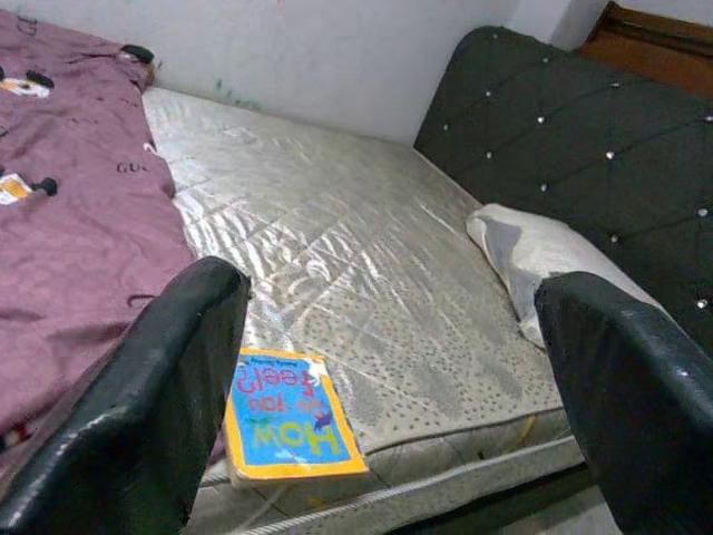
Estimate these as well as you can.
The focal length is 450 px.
(1) Depth of the spot at pixel column 173, row 138 from the viewer? Round it. Write numbers in words.
Solution: One hundred twelve centimetres
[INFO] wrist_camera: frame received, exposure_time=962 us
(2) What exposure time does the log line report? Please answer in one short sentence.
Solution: The reported exposure time is 962 us.
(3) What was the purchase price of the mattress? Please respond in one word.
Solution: Unknown.
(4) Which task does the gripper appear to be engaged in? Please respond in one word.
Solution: Grasping.
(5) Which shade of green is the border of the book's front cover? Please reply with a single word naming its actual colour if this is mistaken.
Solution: Yellow.
